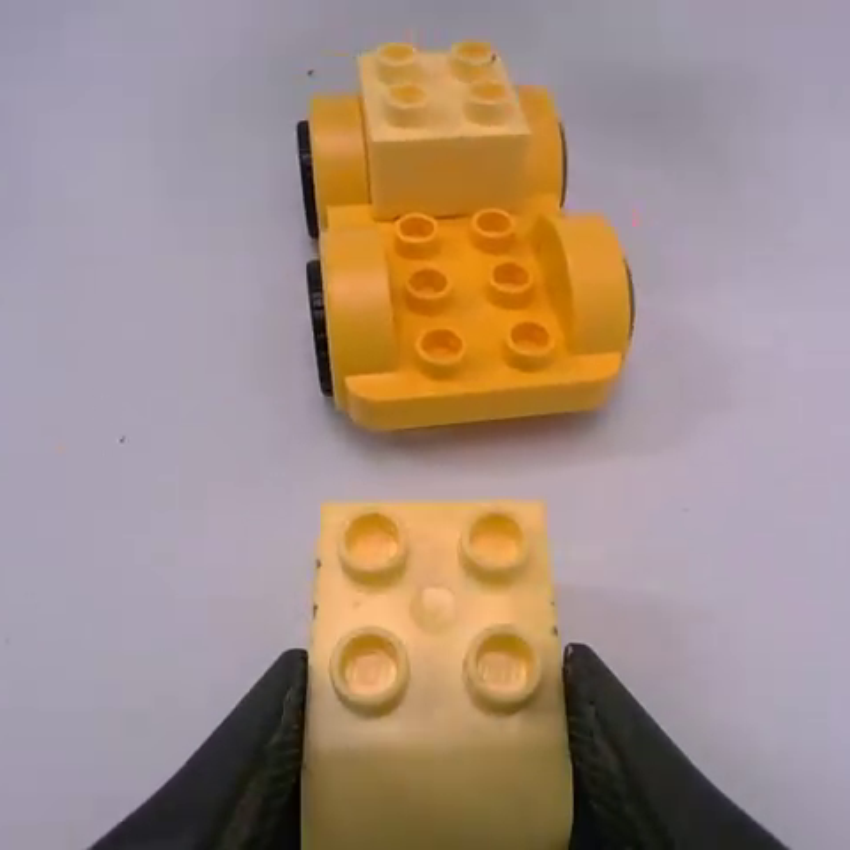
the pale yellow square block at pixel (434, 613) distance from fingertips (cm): 1
